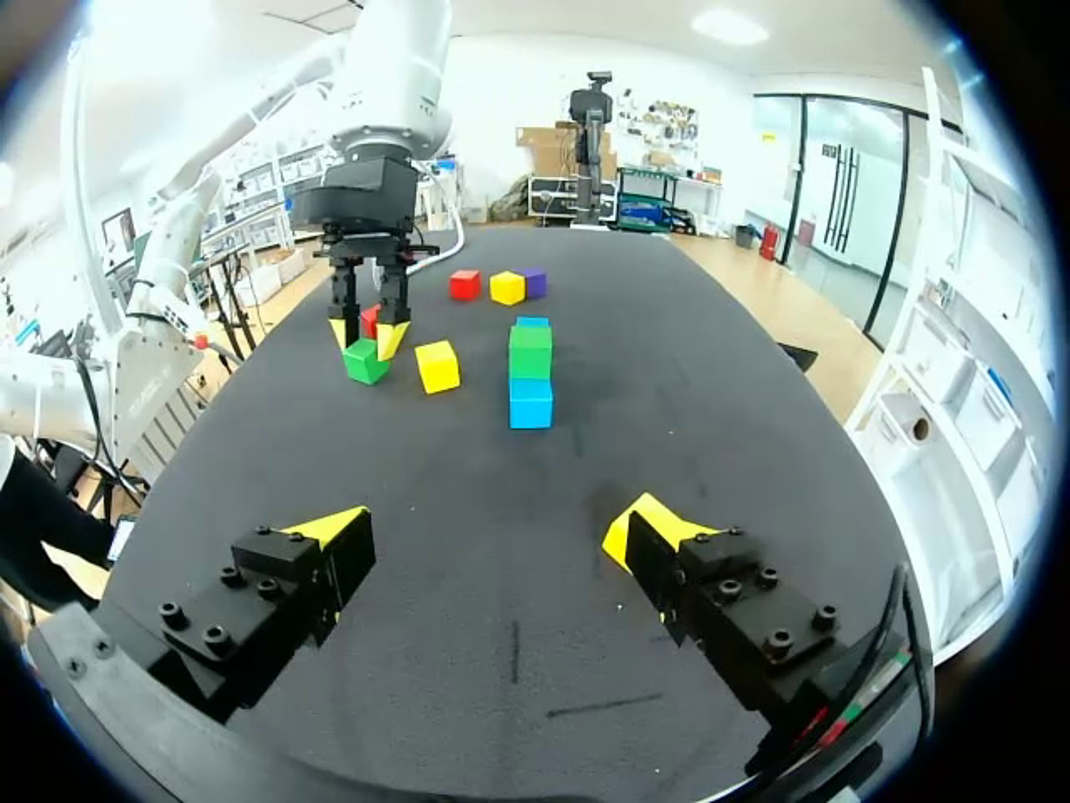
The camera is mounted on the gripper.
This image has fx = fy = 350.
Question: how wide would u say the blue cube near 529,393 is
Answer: 30 mm

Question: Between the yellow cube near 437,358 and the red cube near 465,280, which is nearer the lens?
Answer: the yellow cube

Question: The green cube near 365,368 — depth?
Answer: 295 mm

